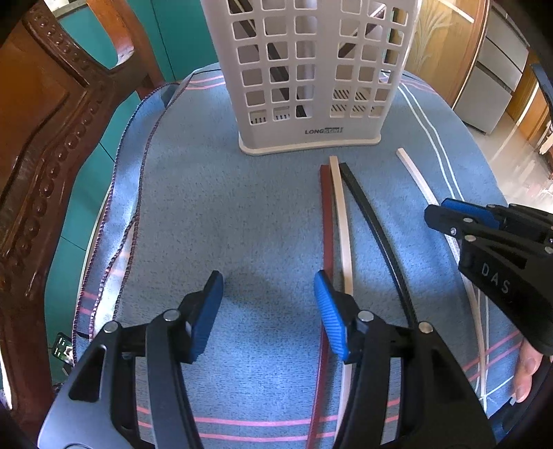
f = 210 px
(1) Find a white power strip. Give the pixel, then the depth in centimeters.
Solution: I don't see any white power strip in this image.
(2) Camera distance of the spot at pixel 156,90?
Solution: Around 20.2 cm.
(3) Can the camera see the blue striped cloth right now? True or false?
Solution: True
